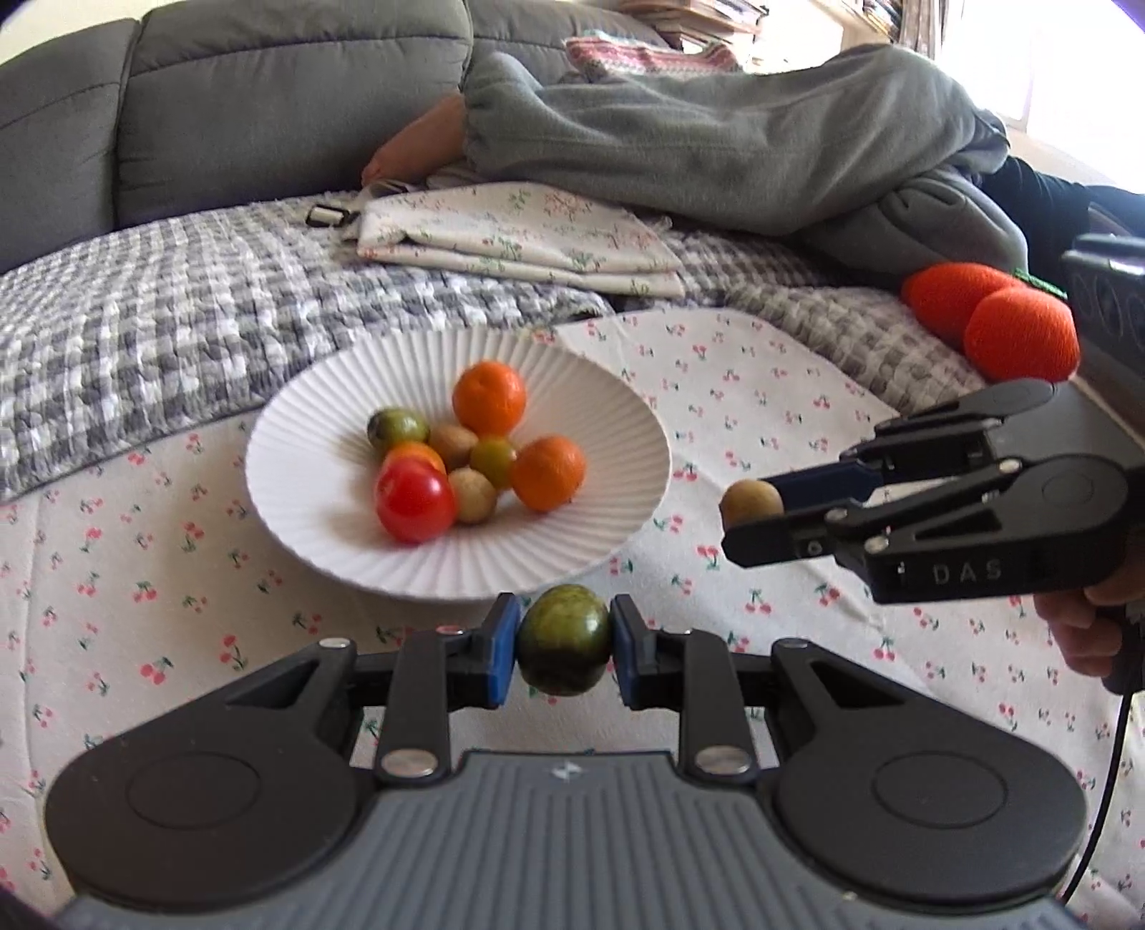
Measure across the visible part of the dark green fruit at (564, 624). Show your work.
Real size: about 2.9 cm
Edges: (564, 584), (564, 696)
Size in the image = 696 - 584 = 112 px
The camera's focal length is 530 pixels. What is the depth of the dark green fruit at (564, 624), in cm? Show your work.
Depth = focal length * real size / size in the image = 530 * 2.9 / 112 = 13.7 cm
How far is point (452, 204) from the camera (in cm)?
52.8
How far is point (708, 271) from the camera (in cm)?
54.4
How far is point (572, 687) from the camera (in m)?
0.126
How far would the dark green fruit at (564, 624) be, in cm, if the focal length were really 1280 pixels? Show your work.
Depth = focal length * real size / size in the image = 1280 * 2.9 / 112 = 33.1 cm
